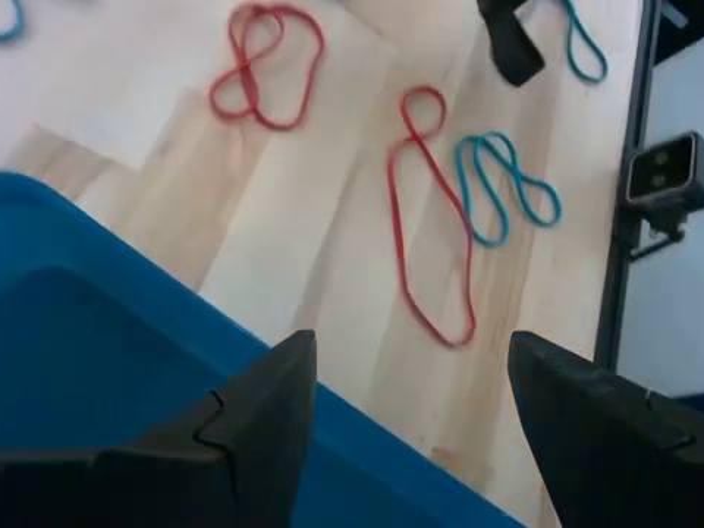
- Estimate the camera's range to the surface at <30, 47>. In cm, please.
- It's roughly 20.3 cm from the lens.
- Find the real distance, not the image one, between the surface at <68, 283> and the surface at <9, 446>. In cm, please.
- Straight line: 6.1 cm.
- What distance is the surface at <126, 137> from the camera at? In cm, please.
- It's roughly 21.0 cm from the lens.
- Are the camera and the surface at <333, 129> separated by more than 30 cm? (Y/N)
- N.
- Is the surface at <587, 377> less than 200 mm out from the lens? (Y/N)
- Y.
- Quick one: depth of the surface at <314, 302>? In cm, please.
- It's roughly 22.8 cm from the lens.
